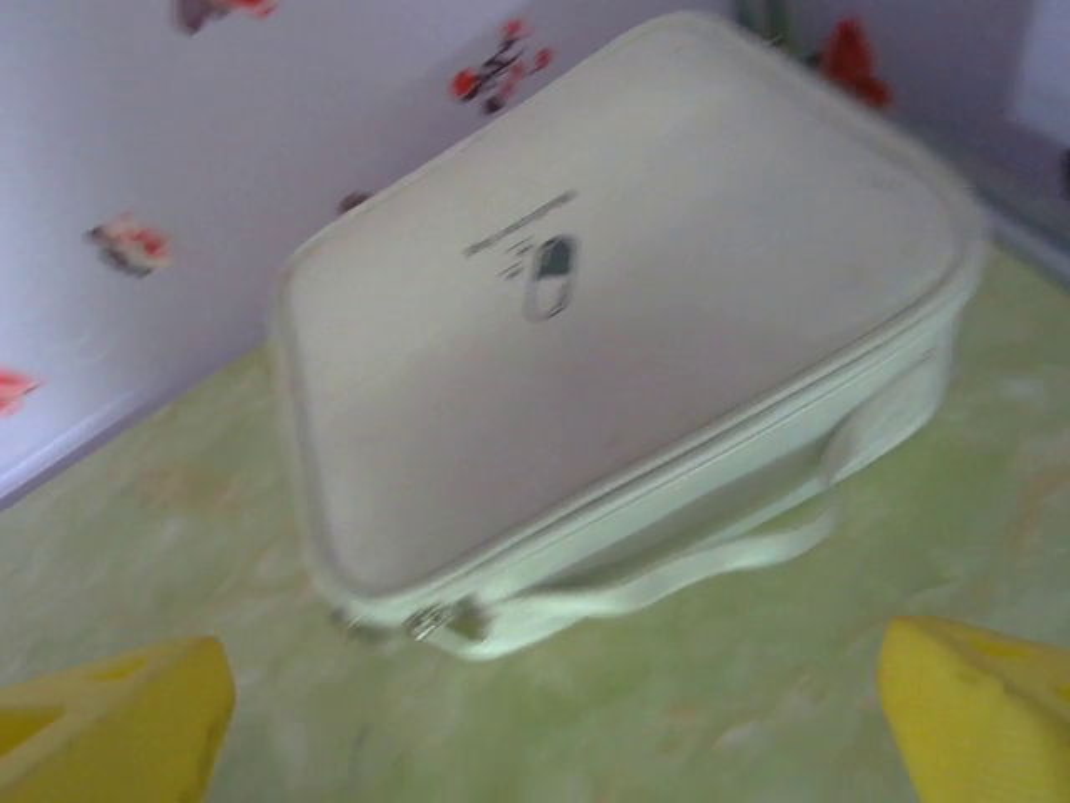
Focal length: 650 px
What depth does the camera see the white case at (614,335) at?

0.232 m

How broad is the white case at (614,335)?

0.252 m

